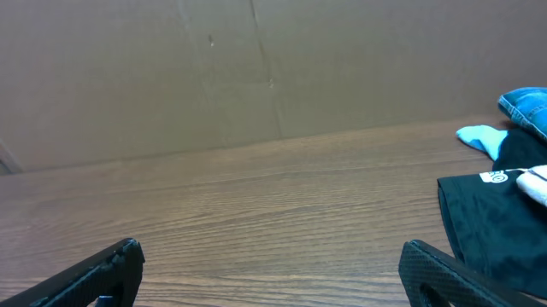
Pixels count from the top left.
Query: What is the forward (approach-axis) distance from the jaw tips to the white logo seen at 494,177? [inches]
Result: 9.1
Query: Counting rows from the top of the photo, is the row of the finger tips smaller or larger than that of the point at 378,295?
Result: smaller
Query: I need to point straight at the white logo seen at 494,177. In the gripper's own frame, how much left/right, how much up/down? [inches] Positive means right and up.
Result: [11.0, -4.0]
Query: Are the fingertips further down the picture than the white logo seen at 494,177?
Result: yes
